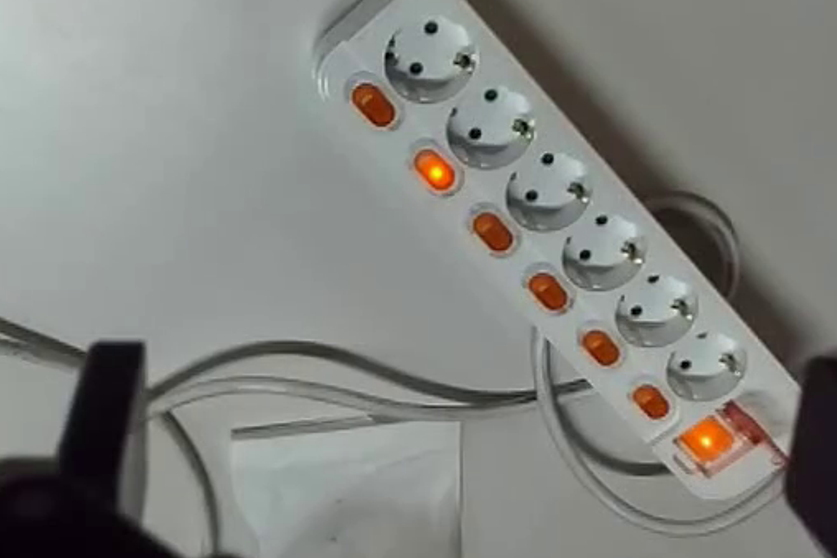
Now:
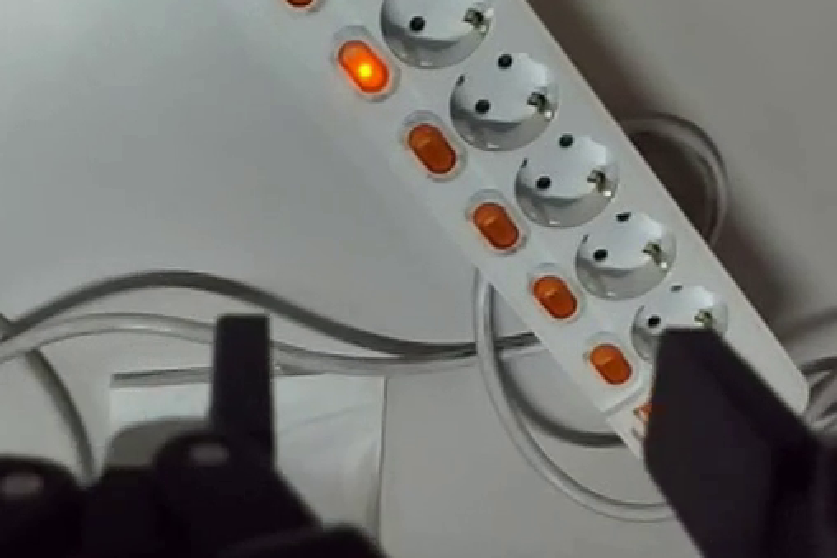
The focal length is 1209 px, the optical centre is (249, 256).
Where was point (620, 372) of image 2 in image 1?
[659, 409]
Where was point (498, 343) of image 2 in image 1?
[555, 389]
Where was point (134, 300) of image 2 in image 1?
[250, 366]
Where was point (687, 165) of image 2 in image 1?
[704, 234]
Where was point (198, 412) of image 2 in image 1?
[304, 459]
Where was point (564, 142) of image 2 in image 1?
[600, 221]
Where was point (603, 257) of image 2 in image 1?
[639, 313]
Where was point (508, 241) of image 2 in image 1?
[559, 303]
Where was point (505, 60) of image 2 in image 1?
[547, 158]
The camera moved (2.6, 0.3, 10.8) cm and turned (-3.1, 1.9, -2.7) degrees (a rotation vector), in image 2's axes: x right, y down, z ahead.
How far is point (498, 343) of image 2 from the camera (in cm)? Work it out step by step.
Same point in image 1: (555, 389)
Lens distortion: small
Without the rotation = (555, 389) rotated by (3.1, -1.9, 2.7) degrees = (506, 336)
Disparity in x = 506 − 498 = 8 px, too small to triangulate
Depth ≈ 53.5 cm
